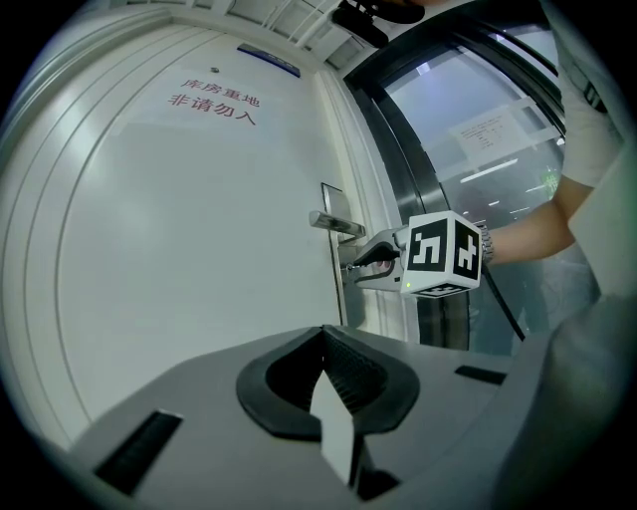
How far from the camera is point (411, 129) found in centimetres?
57.5

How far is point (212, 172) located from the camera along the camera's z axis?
0.578 ft

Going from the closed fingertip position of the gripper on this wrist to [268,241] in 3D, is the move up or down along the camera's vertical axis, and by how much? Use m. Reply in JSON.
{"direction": "up", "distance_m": 0.073}

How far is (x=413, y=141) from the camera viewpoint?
0.58 metres

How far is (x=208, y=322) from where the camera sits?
145mm

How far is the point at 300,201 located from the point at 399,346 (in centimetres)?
26.3

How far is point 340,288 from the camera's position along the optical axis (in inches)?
11.23

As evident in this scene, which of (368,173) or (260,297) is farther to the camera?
(368,173)

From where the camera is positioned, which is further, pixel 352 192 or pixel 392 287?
pixel 352 192

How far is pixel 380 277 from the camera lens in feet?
0.74

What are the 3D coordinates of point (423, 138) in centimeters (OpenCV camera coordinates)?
(50.9, -56.9, 54.1)

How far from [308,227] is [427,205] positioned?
600mm

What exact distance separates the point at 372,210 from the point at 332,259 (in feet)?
0.59

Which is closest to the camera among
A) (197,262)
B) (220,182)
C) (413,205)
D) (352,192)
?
(197,262)

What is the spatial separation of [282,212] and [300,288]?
12.8cm

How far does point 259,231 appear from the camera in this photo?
21.0cm

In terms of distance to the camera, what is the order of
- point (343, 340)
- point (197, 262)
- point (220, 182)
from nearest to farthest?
point (343, 340), point (197, 262), point (220, 182)

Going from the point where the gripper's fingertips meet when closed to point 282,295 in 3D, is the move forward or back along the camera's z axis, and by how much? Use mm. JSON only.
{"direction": "forward", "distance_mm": 104}

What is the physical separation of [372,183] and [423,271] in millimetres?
340

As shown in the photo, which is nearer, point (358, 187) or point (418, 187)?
point (358, 187)

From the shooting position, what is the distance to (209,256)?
0.531 ft

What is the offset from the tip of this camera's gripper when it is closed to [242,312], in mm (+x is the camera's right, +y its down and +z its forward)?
(-107, 21, 63)

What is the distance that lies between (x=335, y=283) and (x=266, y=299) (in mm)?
139

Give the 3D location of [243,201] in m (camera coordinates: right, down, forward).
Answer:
(-0.113, -0.078, 0.202)

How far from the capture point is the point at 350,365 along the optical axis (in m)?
0.08

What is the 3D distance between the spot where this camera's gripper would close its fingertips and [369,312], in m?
0.24

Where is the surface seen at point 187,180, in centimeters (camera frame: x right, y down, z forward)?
(-17.9, -10.0, 15.3)
